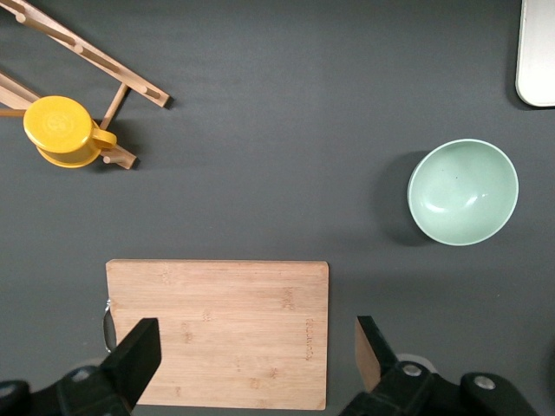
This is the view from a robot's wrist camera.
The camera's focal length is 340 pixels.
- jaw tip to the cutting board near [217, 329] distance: 372 millimetres.
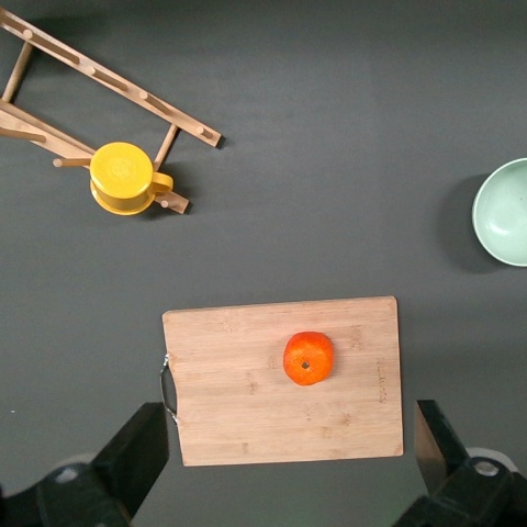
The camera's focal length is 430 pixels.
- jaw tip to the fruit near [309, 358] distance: 383 millimetres.
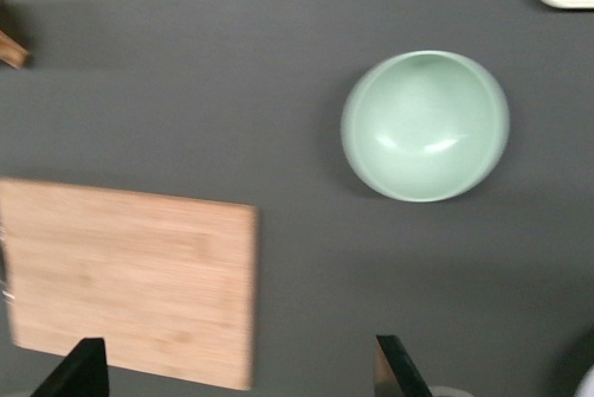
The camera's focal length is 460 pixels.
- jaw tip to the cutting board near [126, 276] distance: 432 millimetres.
